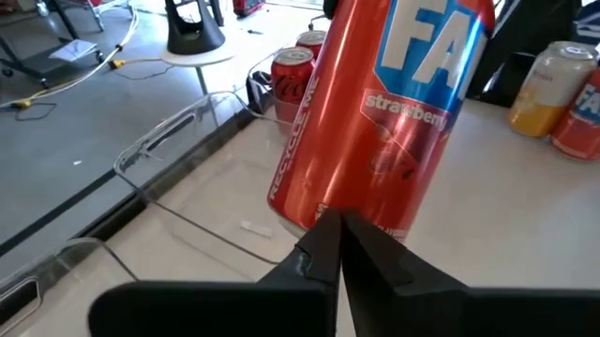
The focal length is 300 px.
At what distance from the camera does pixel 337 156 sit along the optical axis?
117mm

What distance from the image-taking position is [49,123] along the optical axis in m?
2.182

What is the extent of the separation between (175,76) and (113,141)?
0.892 meters

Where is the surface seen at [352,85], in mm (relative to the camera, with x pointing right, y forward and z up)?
(19, 115, 33)

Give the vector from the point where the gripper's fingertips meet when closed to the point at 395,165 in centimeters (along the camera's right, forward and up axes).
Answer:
(2.5, 0.6, 2.1)

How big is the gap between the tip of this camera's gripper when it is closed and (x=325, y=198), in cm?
1.2

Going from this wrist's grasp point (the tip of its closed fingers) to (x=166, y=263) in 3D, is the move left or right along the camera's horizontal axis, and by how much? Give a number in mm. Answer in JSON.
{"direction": "left", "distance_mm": 163}

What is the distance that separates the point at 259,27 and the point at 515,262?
3.507 m

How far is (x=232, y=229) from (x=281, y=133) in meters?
0.181

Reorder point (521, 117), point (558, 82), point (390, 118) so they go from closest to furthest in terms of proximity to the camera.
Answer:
point (390, 118) < point (558, 82) < point (521, 117)

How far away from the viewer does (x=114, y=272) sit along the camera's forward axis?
1.086 ft

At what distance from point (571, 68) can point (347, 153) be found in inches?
17.37

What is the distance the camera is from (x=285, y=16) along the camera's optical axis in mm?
3552

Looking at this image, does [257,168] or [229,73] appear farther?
[229,73]

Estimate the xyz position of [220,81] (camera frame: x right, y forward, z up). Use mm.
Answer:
(-670, 2478, 734)

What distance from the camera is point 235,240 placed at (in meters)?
0.354

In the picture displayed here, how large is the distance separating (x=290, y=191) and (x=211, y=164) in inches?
13.82

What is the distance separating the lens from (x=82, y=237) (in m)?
0.352

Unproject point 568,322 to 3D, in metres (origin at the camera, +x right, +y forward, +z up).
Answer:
(0.030, 0.034, -0.017)

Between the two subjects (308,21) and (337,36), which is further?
(308,21)

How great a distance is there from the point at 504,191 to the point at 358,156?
1.189 feet

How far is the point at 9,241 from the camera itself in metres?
1.450

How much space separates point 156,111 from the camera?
2209 millimetres

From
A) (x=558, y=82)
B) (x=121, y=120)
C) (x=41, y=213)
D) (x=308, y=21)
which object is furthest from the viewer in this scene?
(x=308, y=21)

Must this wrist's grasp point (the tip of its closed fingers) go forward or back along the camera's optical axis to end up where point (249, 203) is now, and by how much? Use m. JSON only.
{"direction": "forward", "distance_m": 0.283}

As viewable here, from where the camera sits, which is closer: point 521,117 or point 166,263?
point 166,263

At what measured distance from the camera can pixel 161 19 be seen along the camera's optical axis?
143.64 inches
